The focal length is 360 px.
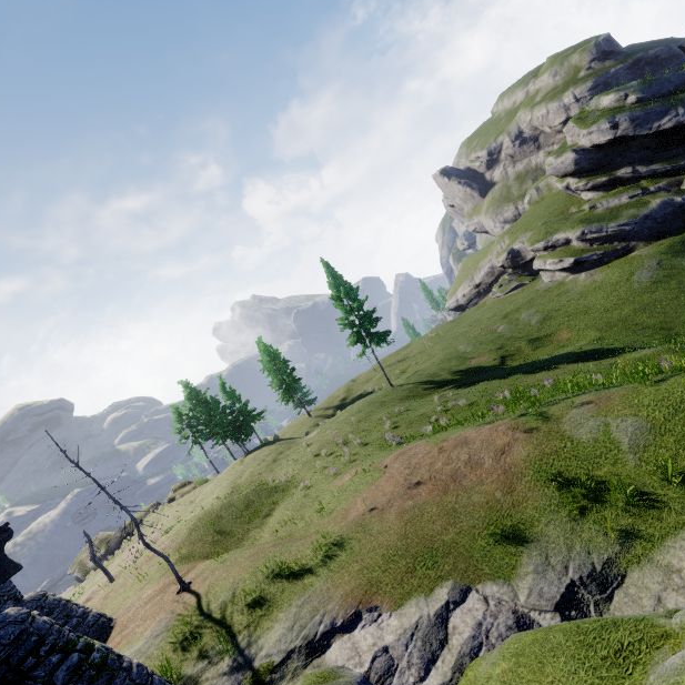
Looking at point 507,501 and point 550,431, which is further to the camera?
point 550,431

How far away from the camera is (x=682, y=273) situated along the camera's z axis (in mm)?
29674

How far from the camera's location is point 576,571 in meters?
8.33

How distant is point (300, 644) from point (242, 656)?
193 cm

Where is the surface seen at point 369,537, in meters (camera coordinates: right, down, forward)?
(0.92, 6.77, 12.27)

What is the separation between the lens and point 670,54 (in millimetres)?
50071

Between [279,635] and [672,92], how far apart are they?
171 ft

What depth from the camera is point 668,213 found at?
34473mm

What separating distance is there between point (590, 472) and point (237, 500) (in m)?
21.2

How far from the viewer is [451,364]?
120ft

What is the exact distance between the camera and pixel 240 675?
9497mm

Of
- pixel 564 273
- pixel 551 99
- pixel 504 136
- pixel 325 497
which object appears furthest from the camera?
pixel 504 136

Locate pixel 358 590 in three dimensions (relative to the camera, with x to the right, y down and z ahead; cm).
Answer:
(46, 725, 1036)

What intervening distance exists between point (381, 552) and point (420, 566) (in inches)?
58.8

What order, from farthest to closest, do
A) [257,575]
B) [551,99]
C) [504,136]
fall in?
[504,136] → [551,99] → [257,575]

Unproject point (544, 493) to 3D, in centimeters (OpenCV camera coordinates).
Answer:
(597, 447, 1046)

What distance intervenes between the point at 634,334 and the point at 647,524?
78.6 ft

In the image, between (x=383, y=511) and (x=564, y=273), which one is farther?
(x=564, y=273)

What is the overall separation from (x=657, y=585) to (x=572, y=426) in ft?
16.2

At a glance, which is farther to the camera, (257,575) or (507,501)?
(257,575)

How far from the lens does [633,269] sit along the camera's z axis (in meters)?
33.0

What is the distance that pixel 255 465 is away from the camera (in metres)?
34.3

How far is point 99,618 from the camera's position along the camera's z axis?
1546 centimetres
